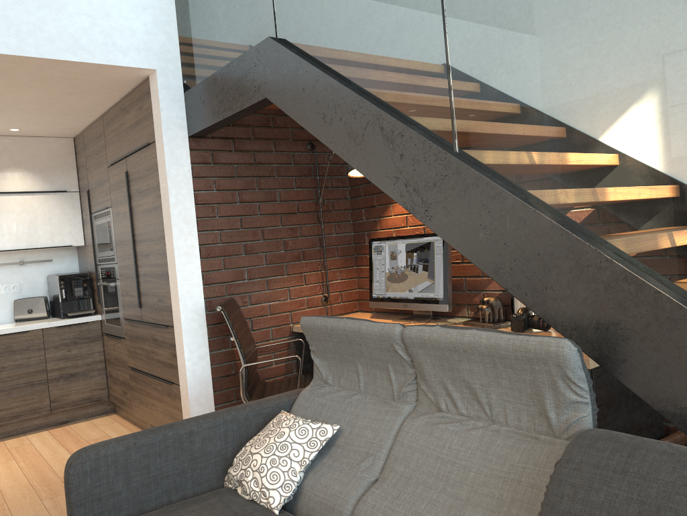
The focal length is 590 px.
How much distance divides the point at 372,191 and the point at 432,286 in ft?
3.15

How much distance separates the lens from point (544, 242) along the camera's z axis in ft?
5.60

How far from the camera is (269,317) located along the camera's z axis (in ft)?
12.9

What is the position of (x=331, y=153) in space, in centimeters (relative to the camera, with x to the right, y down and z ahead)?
(-8, -75, 430)

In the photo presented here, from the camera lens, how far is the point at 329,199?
4.27 meters

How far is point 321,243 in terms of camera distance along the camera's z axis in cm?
421

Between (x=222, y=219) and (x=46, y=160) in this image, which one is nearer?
(x=222, y=219)

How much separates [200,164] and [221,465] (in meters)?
2.01

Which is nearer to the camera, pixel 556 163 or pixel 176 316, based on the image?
pixel 556 163

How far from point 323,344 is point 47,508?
1.97 meters

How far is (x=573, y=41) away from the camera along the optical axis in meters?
1.63

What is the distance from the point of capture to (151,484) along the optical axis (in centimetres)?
214

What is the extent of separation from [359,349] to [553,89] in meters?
1.13

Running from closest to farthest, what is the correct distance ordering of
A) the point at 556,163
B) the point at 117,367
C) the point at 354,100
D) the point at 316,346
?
1. the point at 556,163
2. the point at 354,100
3. the point at 316,346
4. the point at 117,367

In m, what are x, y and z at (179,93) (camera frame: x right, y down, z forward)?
(-1.00, -1.00, 3.62)

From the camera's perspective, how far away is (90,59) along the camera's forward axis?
10.9 ft

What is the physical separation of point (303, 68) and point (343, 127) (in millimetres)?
389

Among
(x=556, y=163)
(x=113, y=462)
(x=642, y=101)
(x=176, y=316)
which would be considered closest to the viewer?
(x=642, y=101)

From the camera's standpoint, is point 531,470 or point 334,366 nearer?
point 531,470

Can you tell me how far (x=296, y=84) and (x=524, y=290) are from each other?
1.44 m

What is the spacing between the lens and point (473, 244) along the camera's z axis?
1.92 m

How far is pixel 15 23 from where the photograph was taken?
3095mm

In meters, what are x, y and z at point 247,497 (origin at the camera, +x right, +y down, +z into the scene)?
(-0.34, 0.85, 2.11)
